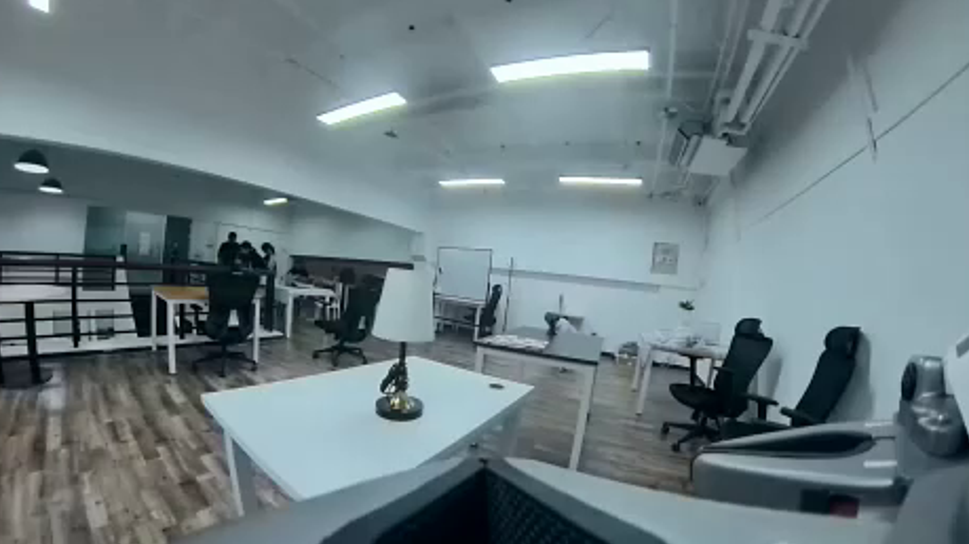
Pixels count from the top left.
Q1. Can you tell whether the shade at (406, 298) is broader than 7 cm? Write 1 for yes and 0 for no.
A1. 1

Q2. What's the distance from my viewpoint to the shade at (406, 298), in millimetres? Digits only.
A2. 753

